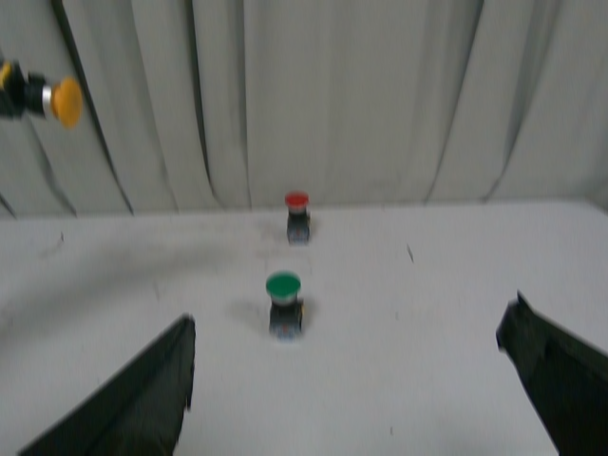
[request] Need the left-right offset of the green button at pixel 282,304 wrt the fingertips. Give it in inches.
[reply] Left: 1.3 inches
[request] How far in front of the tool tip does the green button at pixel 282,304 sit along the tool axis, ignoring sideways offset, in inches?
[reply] 9.6 inches
